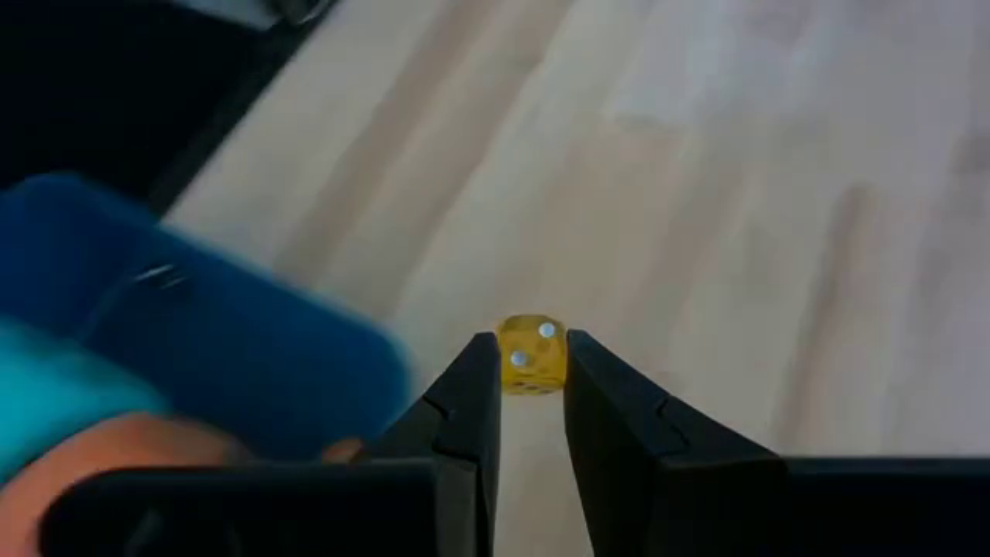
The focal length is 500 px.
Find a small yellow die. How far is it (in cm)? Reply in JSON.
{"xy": [529, 355], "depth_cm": 9.9}
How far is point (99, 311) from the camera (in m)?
0.250
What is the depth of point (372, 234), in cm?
26.1
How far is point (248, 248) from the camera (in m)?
0.261
